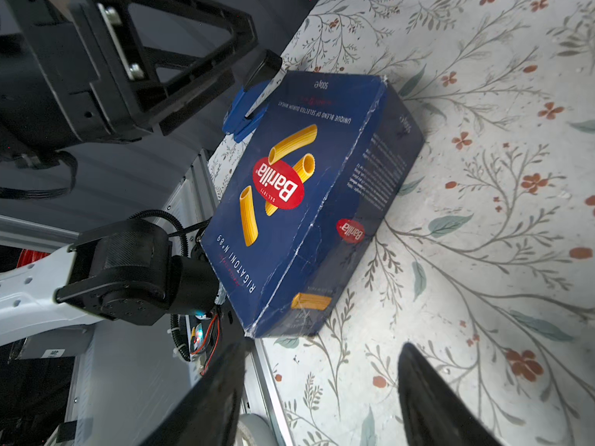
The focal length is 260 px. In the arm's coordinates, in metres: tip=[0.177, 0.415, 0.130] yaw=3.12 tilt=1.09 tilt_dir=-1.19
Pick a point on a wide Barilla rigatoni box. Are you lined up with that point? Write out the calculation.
Wide Barilla rigatoni box: at (338, 140)
Going straight down, the gripper lands at: (421, 355)
Offset right in the picture ≈ -0.011 m
Offset up in the picture ≈ 0.131 m
Picture right, in the arm's axes = (cos(yaw), sin(yaw)) = (cos(3.12), sin(3.12)) = (-1.000, 0.022)
Picture up, in the arm's axes = (-sin(yaw), cos(yaw)) = (-0.022, -1.000)
Move = offset right · picture right + offset up · picture up = -0.011 · (-1.000, 0.022) + 0.131 · (-0.022, -1.000) = (0.008, -0.131) m
New position = tip + move = (0.177, 0.415) + (0.008, -0.131) = (0.185, 0.284) m
Length of the move = √(0.008² + (-0.131)²) = 0.131 m
Lined up (within 0.02 m)? 0.131 ≥ 0.02, so no
